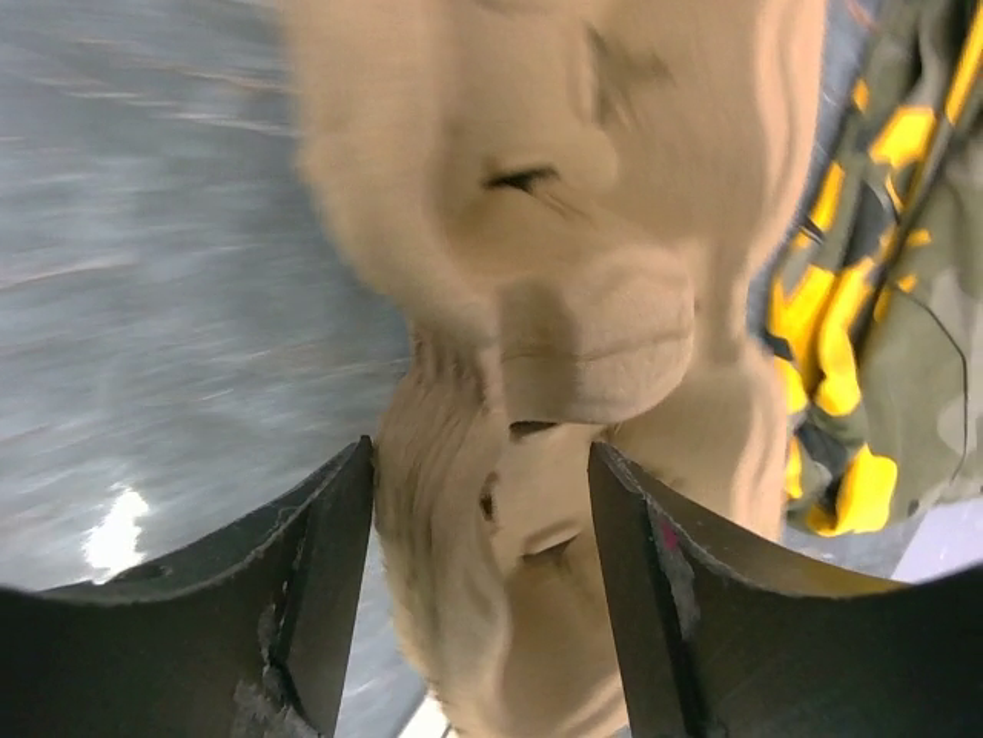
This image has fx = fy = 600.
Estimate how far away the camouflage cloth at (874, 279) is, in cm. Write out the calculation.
Physical span ≈ 22.0 cm
Endpoints: (874, 36), (874, 531)
Span in pixels = 531 - 36 = 495 px
Distance from the camera = focal length * physical span / span in pixels = 600 * 22.0 / 495 = 26.7 cm
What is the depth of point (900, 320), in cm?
27.1
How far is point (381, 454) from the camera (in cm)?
14.7
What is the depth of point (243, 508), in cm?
17.8
